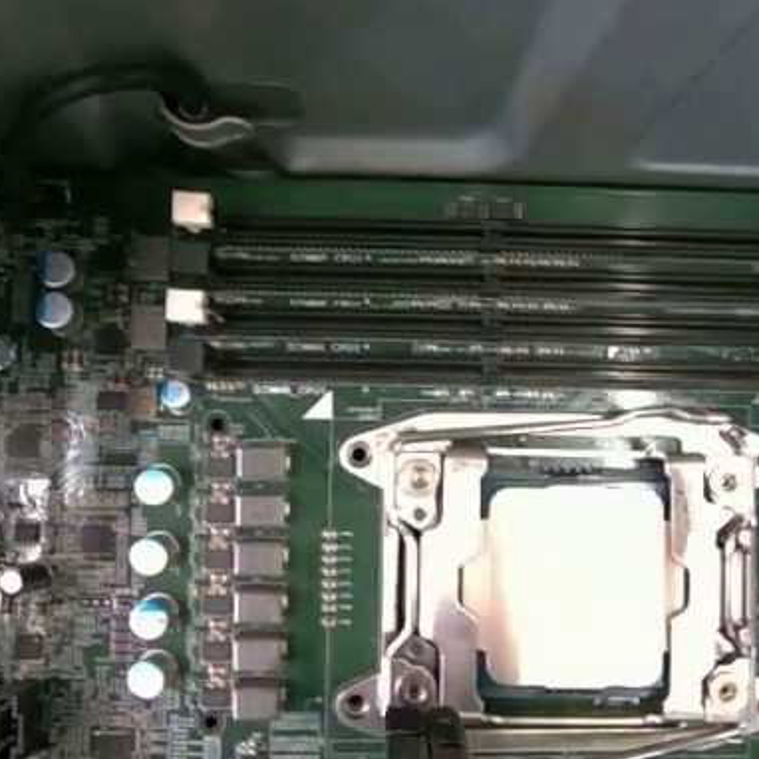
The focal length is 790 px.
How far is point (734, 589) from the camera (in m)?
0.17
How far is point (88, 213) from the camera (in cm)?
17.8
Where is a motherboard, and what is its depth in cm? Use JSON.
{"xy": [614, 473], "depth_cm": 17.4}
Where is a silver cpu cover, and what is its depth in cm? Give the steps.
Pixel: (571, 553)
Edges: (382, 581), (754, 581)
Apparent span = 754 - 382 = 372 px
Actual span: about 8.3 cm
Distance from the camera = focal length * actual span / apparent span = 790 * 8.3 / 372 = 17.6 cm
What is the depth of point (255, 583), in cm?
17.3
